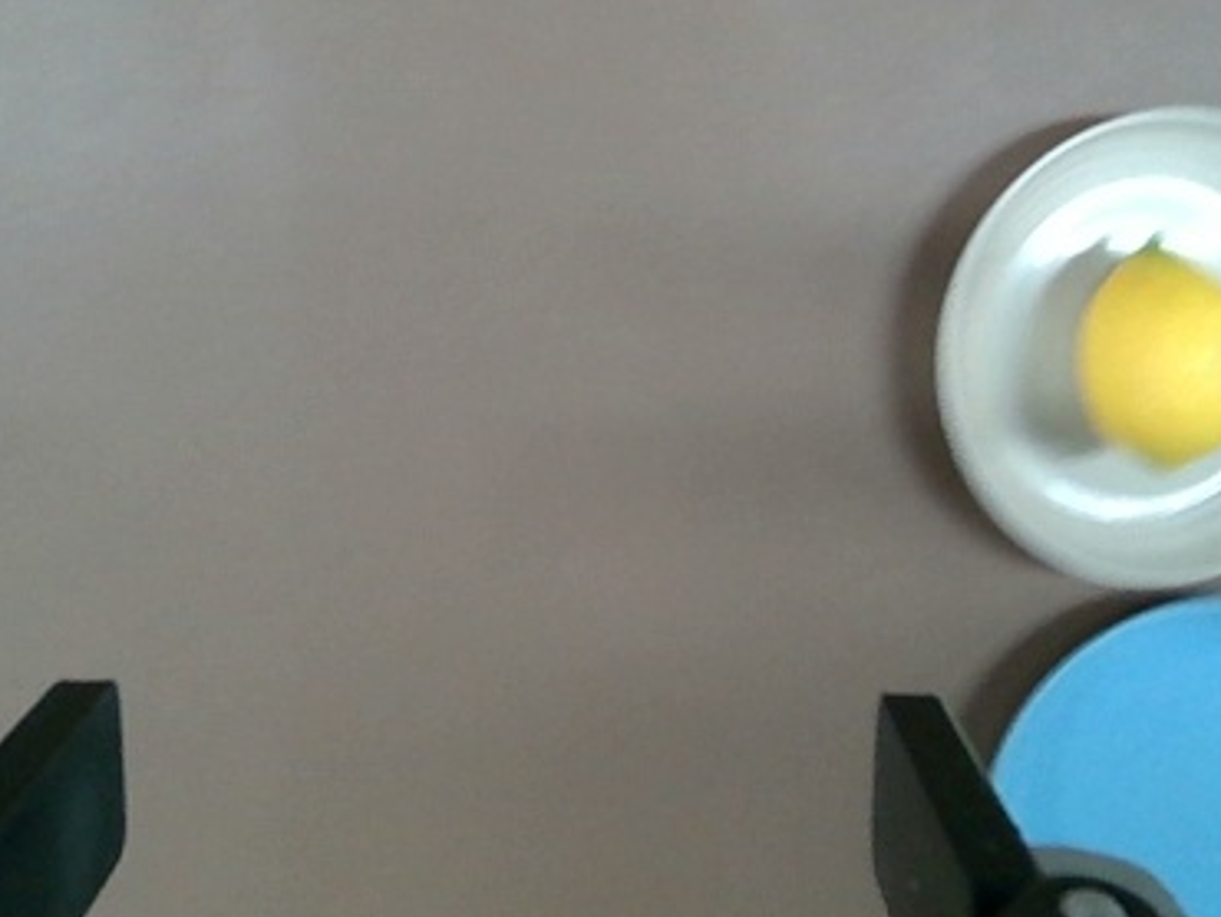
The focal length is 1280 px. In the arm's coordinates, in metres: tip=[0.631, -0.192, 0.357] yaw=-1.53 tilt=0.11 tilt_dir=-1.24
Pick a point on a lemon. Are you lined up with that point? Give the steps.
Lemon: at (1169, 341)
Going straight down, the gripper lands at: (463, 376)
Gap right in the picture ≈ 0.269 m
Gap up in the picture ≈ 0.013 m
Picture right, in the arm's axes = (cos(yaw), sin(yaw)) = (cos(-1.53), sin(-1.53)) = (0.041, -0.999)
Picture up, in the arm's axes = (-sin(yaw), cos(yaw)) = (0.999, 0.041)
Move = gap right × picture right + gap up × picture up = 0.269 × (0.041, -0.999) + 0.013 × (0.999, 0.041) = (0.024, -0.268) m
Target = tip + move = (0.631, -0.192) + (0.024, -0.268) = (0.655, -0.460) m
Distance to move = √(0.024² + (-0.268)²) = 0.269 m
Lined up (within 0.02 m)? 0.269 ≥ 0.02, so no
